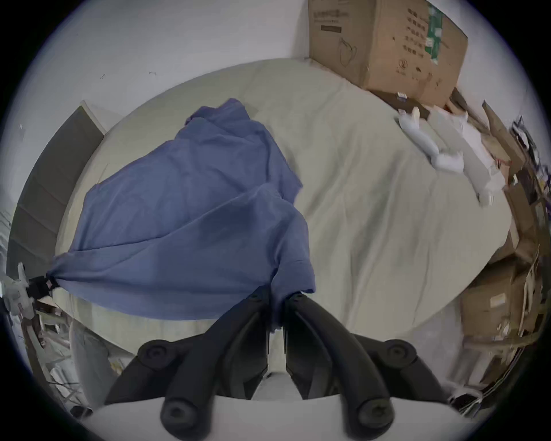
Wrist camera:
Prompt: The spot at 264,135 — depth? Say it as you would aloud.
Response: two hundred forty-six millimetres

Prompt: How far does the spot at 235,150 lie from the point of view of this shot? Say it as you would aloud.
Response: two hundred thirty-nine millimetres

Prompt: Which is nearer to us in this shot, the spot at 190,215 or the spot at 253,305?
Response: the spot at 253,305

